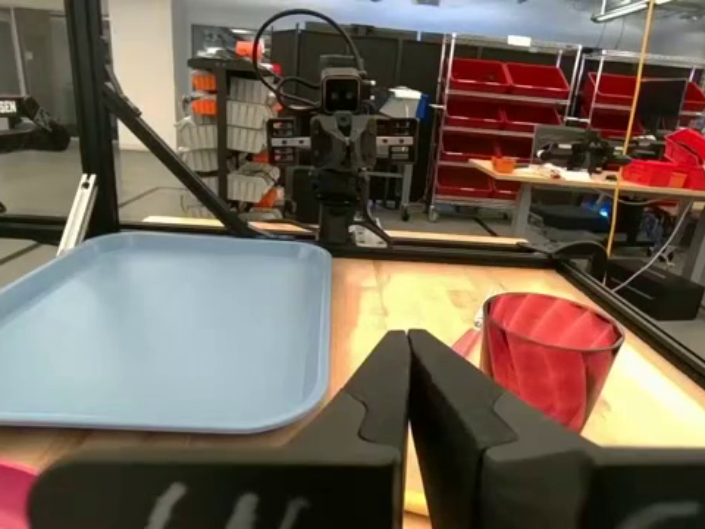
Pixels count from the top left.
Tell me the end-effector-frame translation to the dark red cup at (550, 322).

Shift 0.127 m right, 0.102 m down and 0.210 m forward.

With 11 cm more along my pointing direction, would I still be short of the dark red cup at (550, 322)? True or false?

True

